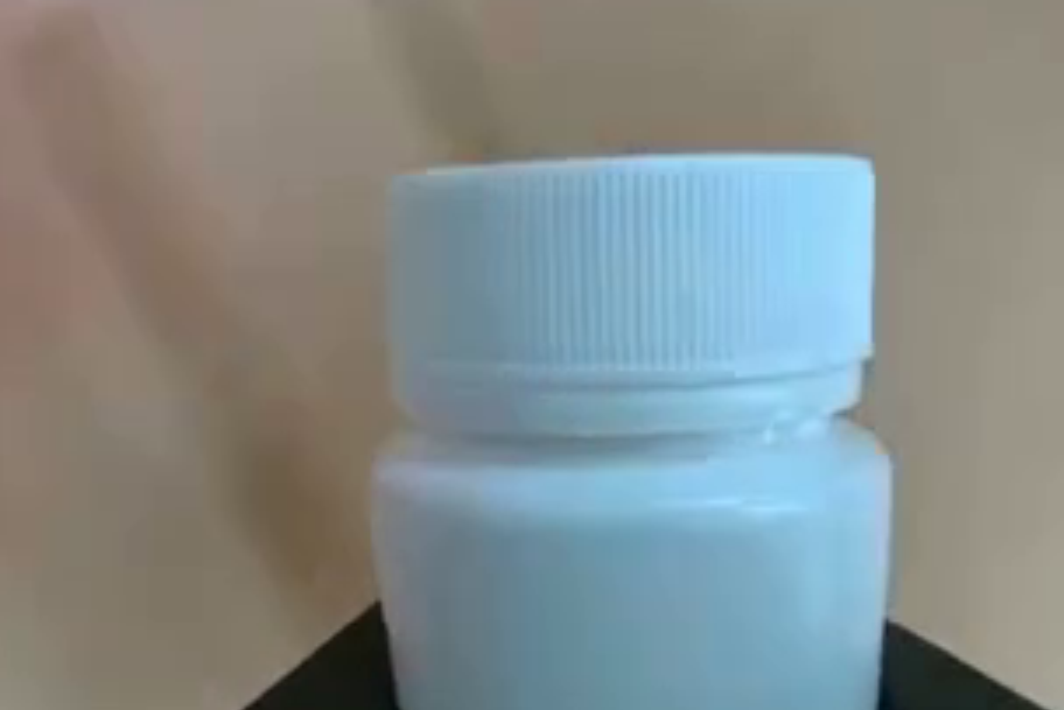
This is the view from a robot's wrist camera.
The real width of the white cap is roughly 1.7 cm.
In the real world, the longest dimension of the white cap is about 3.3 cm.
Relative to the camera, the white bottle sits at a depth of 7.3 cm.
